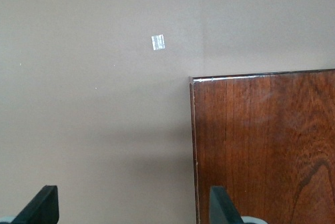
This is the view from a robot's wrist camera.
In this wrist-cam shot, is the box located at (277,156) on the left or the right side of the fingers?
Looks like right.

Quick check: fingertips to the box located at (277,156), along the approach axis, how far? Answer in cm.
It's 16.3 cm.

